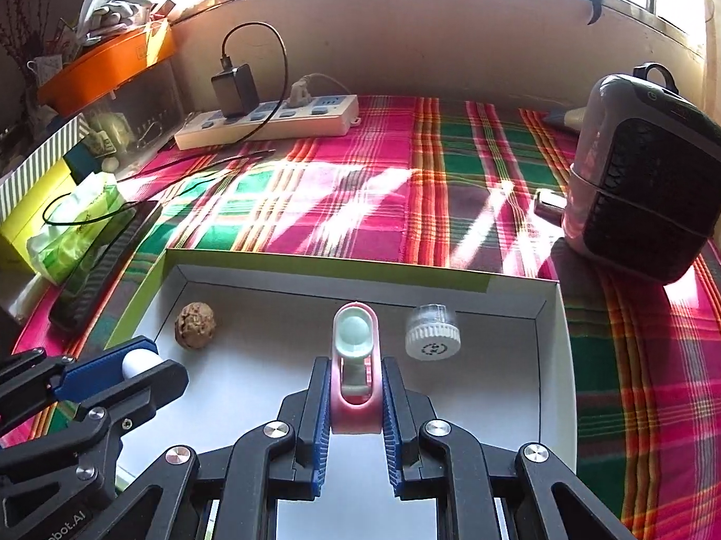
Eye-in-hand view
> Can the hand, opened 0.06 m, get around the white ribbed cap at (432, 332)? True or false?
True.
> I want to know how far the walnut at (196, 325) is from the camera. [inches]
The camera is 6.5 in from the walnut at (196, 325).
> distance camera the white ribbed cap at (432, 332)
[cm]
Maybe 14.0 cm.
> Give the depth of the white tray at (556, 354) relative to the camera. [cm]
I'd estimate 12.8 cm.
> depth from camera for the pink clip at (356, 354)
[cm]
The camera is 11.2 cm from the pink clip at (356, 354).
